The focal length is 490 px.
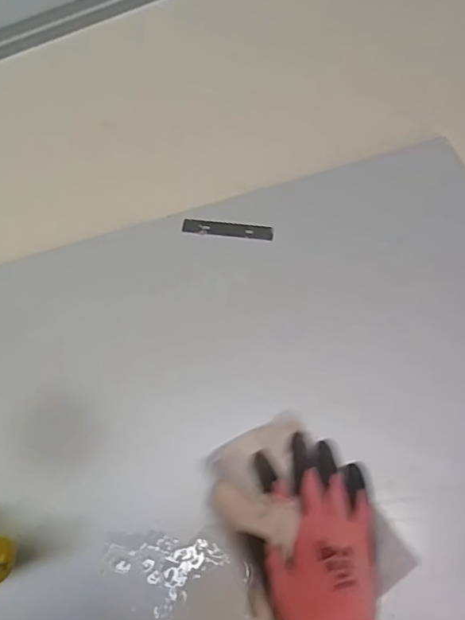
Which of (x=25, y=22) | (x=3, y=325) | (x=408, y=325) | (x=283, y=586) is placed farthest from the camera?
(x=25, y=22)

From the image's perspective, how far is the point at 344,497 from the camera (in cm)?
39.6

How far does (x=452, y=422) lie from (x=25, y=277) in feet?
1.793

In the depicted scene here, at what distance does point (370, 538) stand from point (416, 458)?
0.886ft

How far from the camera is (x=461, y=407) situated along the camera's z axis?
1.986ft

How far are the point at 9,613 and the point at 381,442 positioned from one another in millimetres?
479

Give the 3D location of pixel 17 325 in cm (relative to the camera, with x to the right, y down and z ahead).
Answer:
(-26.7, 2.2, 58.4)

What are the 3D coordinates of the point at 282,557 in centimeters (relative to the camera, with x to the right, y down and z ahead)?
(3.6, 18.3, 34.7)

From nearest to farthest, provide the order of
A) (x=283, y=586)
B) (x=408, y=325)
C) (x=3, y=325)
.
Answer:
(x=283, y=586)
(x=3, y=325)
(x=408, y=325)

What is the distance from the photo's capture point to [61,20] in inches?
28.30

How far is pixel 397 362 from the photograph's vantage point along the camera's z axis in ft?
2.127

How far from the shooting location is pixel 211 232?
0.562m

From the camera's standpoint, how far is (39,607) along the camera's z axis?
0.380m

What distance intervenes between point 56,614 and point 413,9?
2.723ft

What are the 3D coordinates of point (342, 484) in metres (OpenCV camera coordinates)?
(0.089, 0.146, 0.401)

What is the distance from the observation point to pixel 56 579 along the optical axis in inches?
15.39

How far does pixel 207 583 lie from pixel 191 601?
20mm

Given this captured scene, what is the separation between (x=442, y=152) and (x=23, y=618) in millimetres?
645

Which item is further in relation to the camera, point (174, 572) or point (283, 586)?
point (174, 572)

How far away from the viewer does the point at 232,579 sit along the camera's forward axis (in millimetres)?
387

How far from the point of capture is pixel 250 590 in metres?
0.381
